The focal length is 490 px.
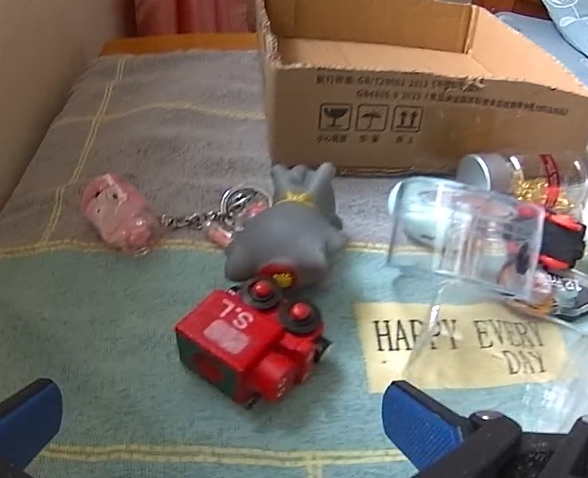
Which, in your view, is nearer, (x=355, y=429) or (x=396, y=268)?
(x=355, y=429)

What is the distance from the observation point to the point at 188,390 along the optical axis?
7.96 inches

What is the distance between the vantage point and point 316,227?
0.754 ft

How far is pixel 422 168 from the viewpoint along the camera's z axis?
334 millimetres

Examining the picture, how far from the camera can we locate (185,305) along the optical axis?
0.779ft

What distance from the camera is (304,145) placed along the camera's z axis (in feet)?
1.029

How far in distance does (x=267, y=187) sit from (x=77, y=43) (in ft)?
1.066

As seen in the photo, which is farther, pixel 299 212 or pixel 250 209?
pixel 250 209

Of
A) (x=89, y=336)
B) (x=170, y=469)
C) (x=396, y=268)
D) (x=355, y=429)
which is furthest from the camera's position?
(x=396, y=268)

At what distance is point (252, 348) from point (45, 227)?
0.164 m

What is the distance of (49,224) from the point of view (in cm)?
27.4

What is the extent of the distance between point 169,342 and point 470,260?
0.475 ft

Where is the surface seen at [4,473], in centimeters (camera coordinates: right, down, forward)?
(-4.7, 3.9, 6.4)

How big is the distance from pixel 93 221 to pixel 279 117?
0.127 metres

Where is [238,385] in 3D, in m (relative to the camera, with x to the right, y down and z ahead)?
(-0.021, 0.057, 0.188)

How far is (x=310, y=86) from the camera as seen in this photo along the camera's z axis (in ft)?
0.934

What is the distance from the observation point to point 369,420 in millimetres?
200

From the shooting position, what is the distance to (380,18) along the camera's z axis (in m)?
0.494

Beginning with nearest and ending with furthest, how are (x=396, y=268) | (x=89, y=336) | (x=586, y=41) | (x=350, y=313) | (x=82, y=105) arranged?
(x=89, y=336) → (x=350, y=313) → (x=396, y=268) → (x=82, y=105) → (x=586, y=41)

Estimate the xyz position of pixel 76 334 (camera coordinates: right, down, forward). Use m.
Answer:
(-0.104, 0.046, 0.219)

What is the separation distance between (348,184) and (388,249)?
6.3 centimetres

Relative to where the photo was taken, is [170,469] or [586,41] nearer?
[170,469]

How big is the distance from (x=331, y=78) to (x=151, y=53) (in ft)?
0.912
